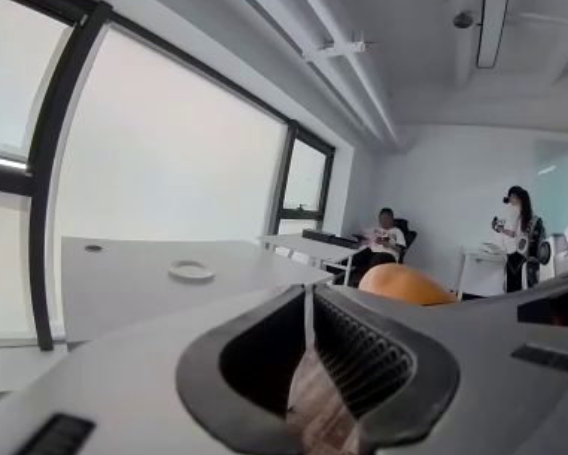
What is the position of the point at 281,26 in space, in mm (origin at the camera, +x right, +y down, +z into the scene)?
(-46, -1040, 884)

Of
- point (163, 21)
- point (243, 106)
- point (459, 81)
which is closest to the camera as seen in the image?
point (163, 21)

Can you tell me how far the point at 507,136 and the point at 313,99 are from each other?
2730 mm

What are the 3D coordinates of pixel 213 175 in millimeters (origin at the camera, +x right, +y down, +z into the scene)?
(-474, -335, 1461)

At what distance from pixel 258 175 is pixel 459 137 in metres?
2.713

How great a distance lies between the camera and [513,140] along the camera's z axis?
6.240 ft

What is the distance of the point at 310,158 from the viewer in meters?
2.241

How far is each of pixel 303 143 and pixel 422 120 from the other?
1949 millimetres

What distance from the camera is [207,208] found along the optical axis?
150.2cm

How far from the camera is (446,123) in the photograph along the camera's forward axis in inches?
93.15

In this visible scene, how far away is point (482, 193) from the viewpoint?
2.239 meters

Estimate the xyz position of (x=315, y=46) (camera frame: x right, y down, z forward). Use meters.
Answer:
(0.157, -1.015, 1.003)

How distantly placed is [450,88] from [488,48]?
1.338 metres

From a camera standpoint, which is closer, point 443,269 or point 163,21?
point 163,21

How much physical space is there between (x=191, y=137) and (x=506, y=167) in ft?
11.499

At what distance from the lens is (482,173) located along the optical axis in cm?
220.6

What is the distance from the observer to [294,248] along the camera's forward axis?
4.895ft

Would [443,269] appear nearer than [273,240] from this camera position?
No

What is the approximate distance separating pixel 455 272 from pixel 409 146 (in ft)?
6.033

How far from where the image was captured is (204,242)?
3.676 ft

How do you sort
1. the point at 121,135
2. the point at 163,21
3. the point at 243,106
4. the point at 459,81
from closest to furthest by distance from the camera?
1. the point at 163,21
2. the point at 121,135
3. the point at 243,106
4. the point at 459,81

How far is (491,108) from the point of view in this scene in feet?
6.523

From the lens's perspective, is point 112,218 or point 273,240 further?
point 273,240
